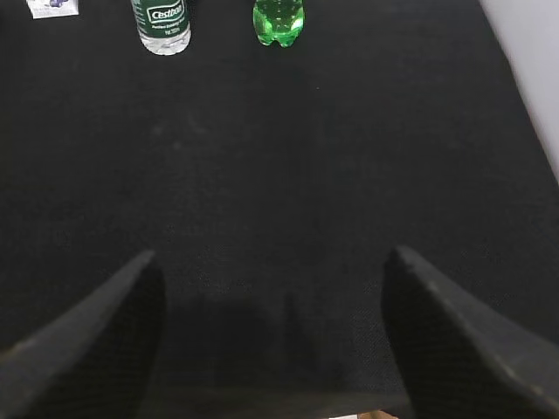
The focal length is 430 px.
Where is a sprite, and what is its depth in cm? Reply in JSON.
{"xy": [278, 20], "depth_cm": 46.0}
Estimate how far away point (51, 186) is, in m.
0.376
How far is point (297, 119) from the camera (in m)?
0.440
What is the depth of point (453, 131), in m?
0.440
